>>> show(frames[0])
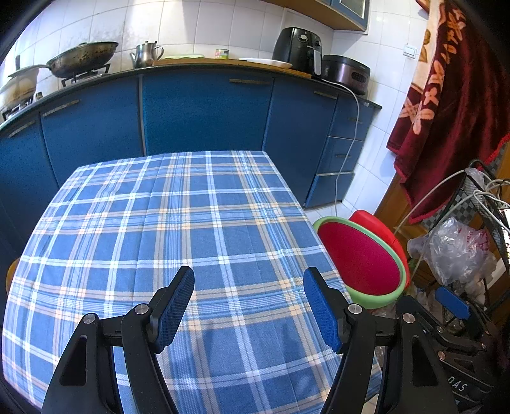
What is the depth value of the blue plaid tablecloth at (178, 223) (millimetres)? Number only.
293
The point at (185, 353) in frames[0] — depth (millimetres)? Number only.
158
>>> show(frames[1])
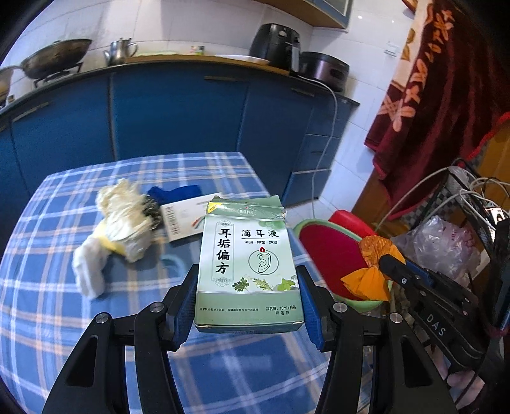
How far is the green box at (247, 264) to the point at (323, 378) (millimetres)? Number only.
175
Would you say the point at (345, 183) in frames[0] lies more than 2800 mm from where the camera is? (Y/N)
N
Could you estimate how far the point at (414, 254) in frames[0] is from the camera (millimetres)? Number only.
430
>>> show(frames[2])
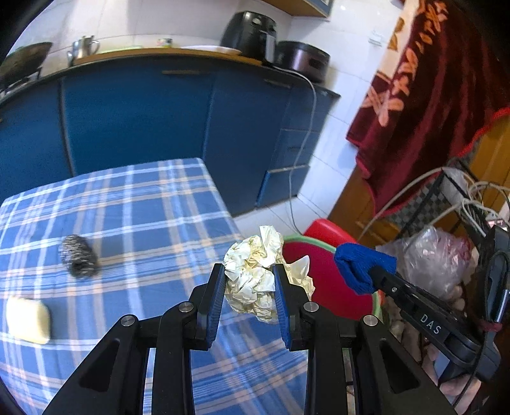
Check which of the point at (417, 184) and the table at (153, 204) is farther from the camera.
point at (417, 184)
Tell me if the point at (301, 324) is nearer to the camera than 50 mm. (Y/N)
N
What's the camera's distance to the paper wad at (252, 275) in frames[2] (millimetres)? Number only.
114
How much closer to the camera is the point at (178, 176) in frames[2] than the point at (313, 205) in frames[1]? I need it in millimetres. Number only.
1034
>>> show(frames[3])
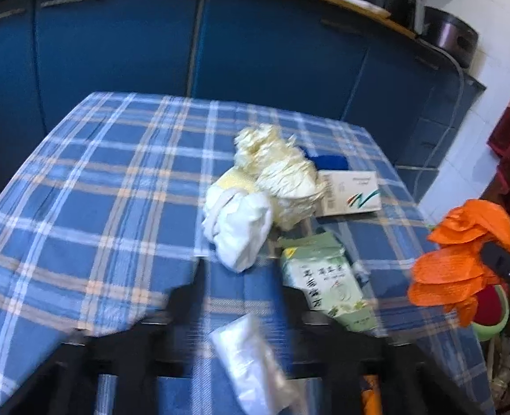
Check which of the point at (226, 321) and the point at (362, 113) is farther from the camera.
point at (362, 113)
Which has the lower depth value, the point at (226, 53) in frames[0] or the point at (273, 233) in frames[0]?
point at (273, 233) in frames[0]
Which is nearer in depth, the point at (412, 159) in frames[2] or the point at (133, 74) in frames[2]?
point at (133, 74) in frames[2]
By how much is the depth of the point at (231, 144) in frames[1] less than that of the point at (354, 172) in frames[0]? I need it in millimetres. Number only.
481
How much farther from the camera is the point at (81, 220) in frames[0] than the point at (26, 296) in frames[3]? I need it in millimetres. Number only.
106
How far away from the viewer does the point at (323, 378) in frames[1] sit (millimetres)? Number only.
151
